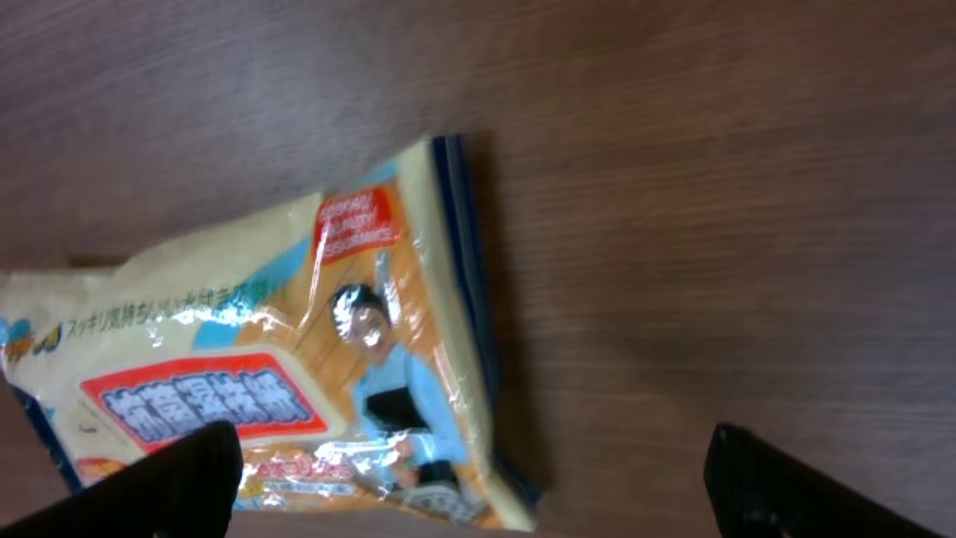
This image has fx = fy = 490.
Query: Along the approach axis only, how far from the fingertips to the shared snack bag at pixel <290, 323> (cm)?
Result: I'd say 5.5cm.
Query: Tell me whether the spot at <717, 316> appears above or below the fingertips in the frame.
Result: In the frame, the spot at <717, 316> is above the fingertips.
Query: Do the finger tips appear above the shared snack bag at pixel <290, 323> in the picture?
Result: No.
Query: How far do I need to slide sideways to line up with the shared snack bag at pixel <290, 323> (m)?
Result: Around 0.056m left.
